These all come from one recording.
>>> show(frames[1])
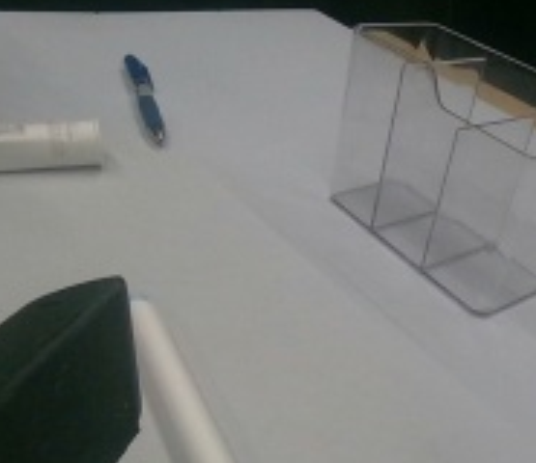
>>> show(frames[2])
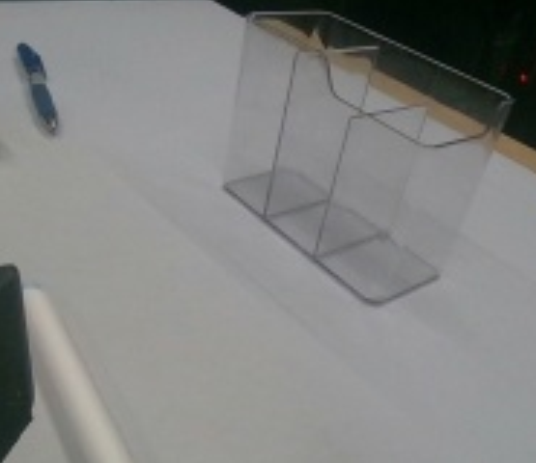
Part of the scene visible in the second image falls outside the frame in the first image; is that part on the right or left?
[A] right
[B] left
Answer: [A] right
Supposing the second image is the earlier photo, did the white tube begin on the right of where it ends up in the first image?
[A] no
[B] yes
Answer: [A] no
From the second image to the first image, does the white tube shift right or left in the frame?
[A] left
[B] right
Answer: [B] right
